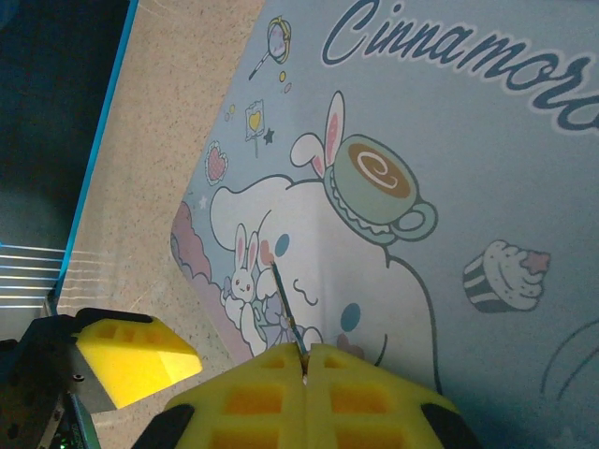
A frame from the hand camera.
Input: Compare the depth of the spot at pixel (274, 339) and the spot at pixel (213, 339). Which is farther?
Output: the spot at pixel (213, 339)
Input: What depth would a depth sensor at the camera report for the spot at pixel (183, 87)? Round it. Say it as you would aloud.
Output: thirty-seven centimetres
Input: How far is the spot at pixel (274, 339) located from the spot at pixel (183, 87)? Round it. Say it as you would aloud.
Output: thirty-two centimetres
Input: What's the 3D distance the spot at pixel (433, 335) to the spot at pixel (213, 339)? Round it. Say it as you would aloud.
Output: twenty-two centimetres
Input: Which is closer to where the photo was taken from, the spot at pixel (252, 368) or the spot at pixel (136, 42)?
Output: the spot at pixel (252, 368)
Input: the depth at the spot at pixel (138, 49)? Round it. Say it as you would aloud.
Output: forty-eight centimetres
